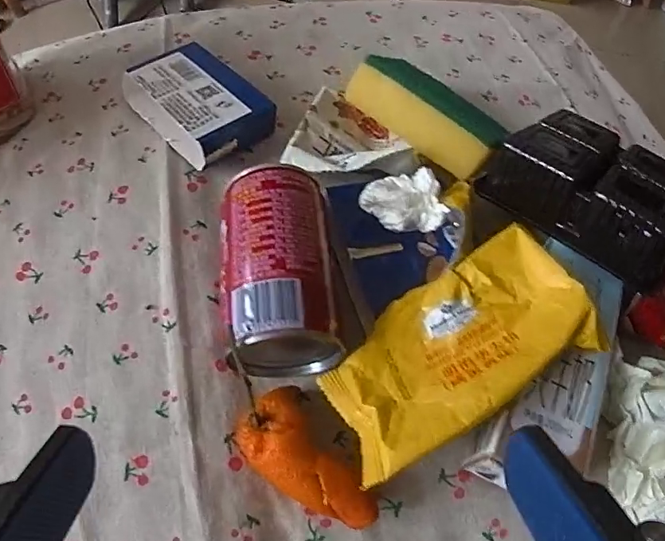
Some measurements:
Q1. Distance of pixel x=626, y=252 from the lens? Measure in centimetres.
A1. Roughly 20.1 centimetres.

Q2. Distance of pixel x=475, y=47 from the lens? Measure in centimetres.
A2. Roughly 35.8 centimetres.

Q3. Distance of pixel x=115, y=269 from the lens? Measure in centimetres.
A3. Roughly 23.2 centimetres.

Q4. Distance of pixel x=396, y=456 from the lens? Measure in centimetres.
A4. Roughly 16.6 centimetres.

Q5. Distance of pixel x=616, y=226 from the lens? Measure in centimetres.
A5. Roughly 20.1 centimetres.

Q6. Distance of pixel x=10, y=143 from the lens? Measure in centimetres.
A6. Roughly 27.4 centimetres.

